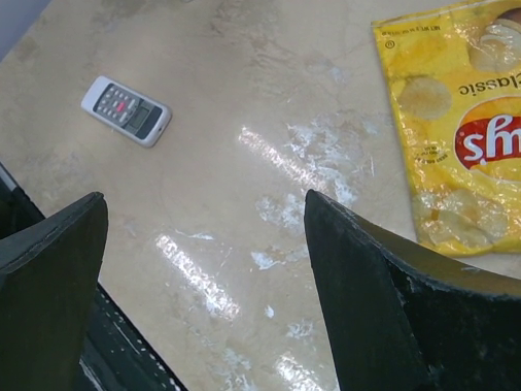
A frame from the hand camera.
[request] Suppose the image is cut down the middle and the two halves trade places. Would the white remote control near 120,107 then sit in the right-hand half?
[reply] yes
[request] If an object at the centre and the yellow chips bag near 454,61 were listed from right to left, would the yellow chips bag near 454,61 be listed before or after the centre object?
[reply] before
